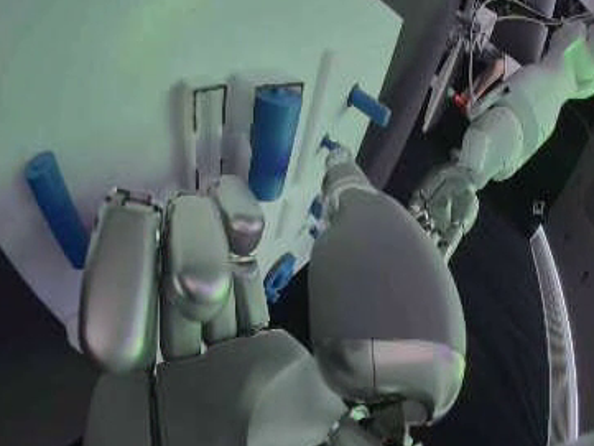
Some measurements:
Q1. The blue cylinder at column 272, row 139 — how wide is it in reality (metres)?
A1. roughly 0.026 m

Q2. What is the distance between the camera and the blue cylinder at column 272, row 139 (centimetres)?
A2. roughly 12.7 cm

